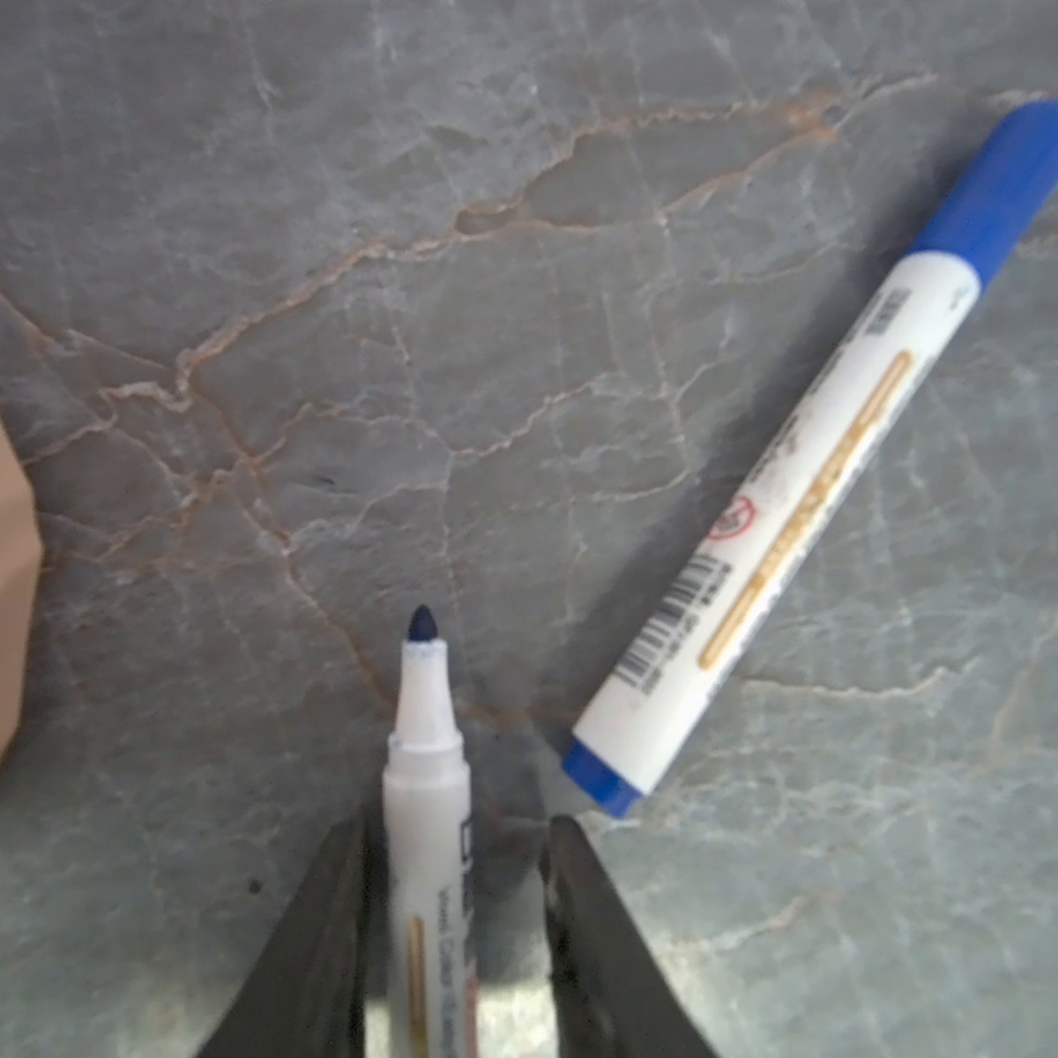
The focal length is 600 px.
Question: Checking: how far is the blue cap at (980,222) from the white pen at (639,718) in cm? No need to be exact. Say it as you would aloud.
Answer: ten centimetres

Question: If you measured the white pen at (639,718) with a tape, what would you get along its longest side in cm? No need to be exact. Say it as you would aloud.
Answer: fourteen centimetres

